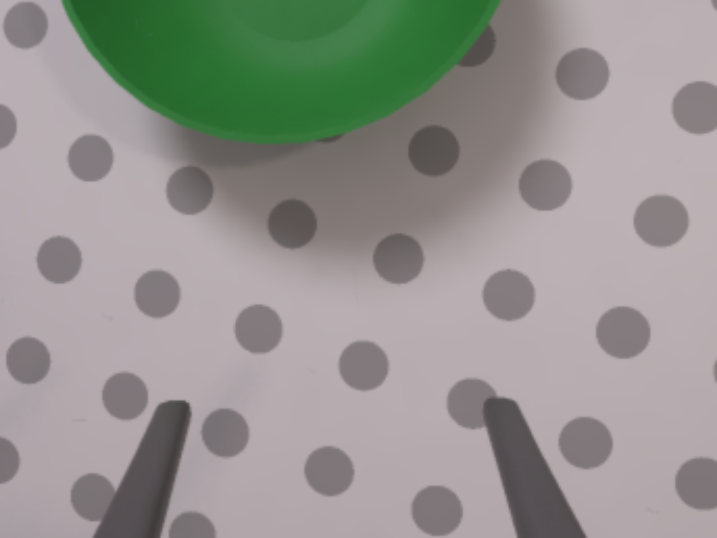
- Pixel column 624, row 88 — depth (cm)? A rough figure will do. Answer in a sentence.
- Pixel column 624, row 88 lies at roughly 24 cm from the camera.
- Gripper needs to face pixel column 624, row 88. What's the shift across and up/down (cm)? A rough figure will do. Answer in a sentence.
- To aim the arm at pixel column 624, row 88, jog it 12 cm right and 2 cm up.
